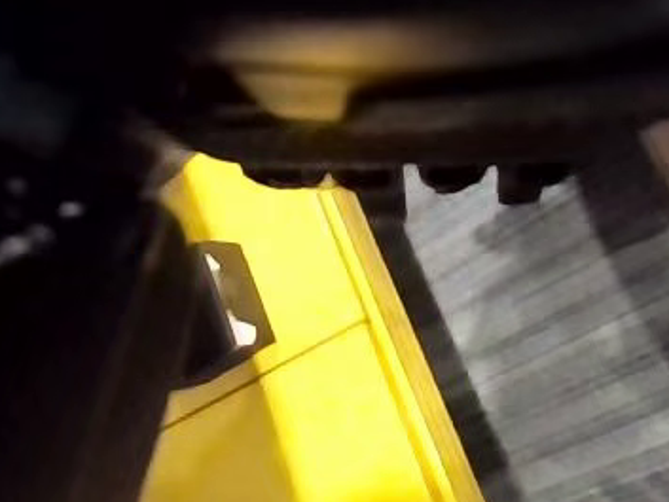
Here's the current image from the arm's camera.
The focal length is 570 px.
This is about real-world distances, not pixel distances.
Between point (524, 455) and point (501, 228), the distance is 0.266 m.
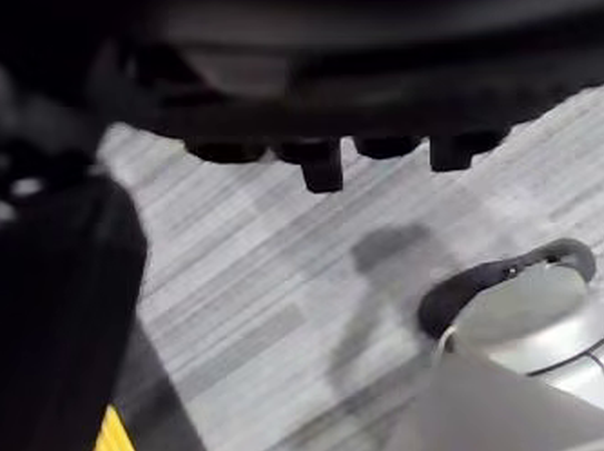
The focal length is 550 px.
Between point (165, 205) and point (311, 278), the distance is 0.216 m.
